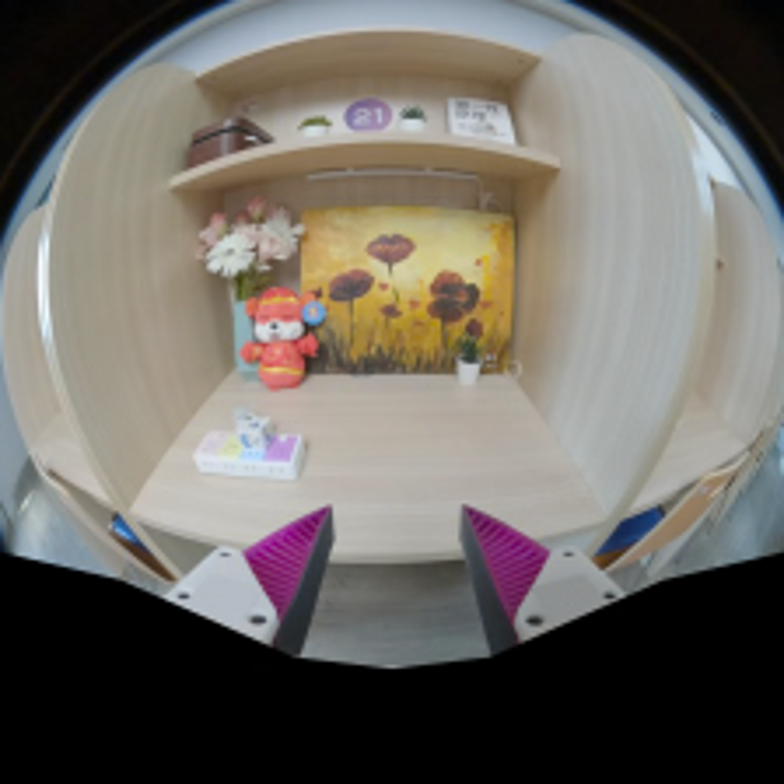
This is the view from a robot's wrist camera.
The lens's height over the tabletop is 34cm.
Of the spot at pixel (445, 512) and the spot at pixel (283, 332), the spot at pixel (283, 332) is higher.
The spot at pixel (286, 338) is 12cm above the tabletop.
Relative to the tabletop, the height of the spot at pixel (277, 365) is 7cm.
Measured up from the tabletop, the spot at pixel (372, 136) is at 52cm.
